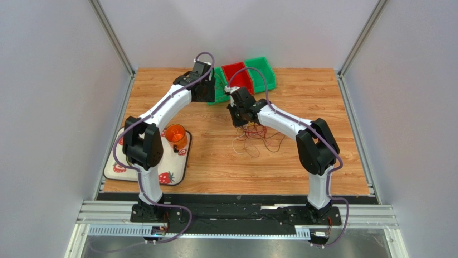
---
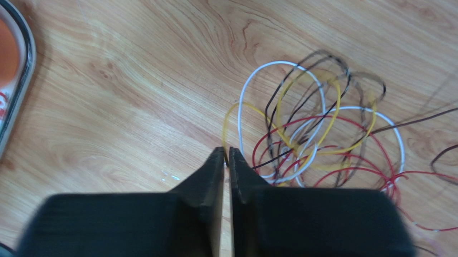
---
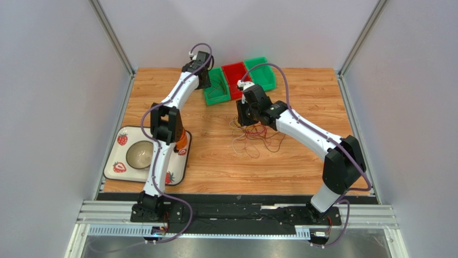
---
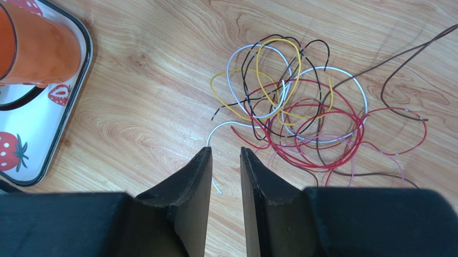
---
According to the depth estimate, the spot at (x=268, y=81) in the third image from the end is 0.200 meters from the camera.
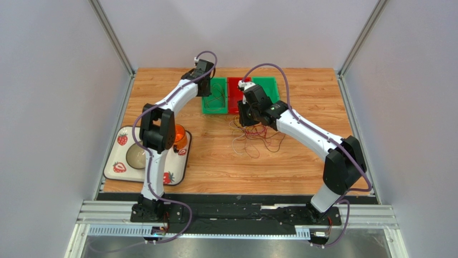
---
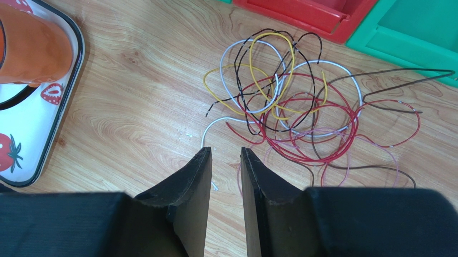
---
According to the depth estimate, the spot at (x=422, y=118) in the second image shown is 0.190 meters from the camera.
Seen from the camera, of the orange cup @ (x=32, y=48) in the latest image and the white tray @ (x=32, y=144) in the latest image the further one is the white tray.
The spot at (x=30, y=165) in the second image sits 0.258 meters from the camera.
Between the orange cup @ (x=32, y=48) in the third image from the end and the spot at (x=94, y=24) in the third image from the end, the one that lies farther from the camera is the spot at (x=94, y=24) in the third image from the end.
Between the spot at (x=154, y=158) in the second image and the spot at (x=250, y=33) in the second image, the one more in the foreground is the spot at (x=250, y=33) in the second image.
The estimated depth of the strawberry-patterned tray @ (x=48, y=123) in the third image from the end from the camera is 0.337 meters.
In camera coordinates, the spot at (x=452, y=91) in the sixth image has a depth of 0.244 meters.
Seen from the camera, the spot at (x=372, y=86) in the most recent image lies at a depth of 0.256 meters.
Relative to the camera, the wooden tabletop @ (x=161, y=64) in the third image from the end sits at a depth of 0.297 meters.
